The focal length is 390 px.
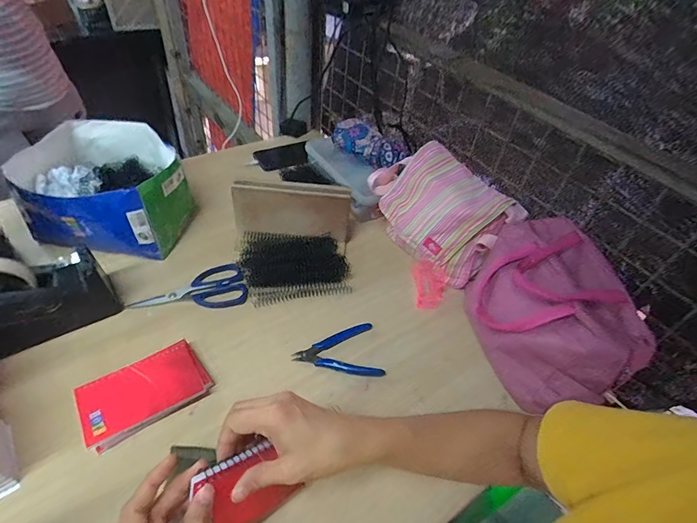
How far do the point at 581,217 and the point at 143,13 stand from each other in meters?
2.177

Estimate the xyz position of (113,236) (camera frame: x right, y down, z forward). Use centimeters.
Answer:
(-37.1, -3.9, 61.7)

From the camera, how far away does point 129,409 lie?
46.3 centimetres

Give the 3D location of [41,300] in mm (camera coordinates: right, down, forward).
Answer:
(-408, 52, 520)

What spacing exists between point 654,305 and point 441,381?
1.084 ft

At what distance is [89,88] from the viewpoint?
2182mm

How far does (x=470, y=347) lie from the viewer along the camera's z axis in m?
0.604

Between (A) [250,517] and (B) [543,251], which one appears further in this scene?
(B) [543,251]

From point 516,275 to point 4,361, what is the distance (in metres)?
0.684

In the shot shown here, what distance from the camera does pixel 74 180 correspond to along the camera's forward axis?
66.9cm

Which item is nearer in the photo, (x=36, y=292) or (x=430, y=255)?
(x=36, y=292)

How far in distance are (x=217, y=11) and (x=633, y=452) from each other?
5.007 feet

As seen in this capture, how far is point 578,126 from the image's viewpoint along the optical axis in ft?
1.774

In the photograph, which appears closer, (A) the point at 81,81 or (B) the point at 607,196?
(B) the point at 607,196

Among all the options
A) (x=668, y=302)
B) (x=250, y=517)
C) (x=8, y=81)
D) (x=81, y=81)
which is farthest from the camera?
(x=81, y=81)

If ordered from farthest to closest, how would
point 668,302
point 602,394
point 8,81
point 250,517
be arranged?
point 8,81, point 668,302, point 602,394, point 250,517

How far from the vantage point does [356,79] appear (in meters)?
0.910

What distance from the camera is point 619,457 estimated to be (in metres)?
0.256

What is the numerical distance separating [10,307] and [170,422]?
254 millimetres

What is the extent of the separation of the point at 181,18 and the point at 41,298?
1581 millimetres

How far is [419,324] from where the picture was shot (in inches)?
24.73

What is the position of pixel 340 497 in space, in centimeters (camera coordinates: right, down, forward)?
(-0.8, 26.9, 44.5)

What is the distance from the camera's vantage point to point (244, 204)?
67.6cm
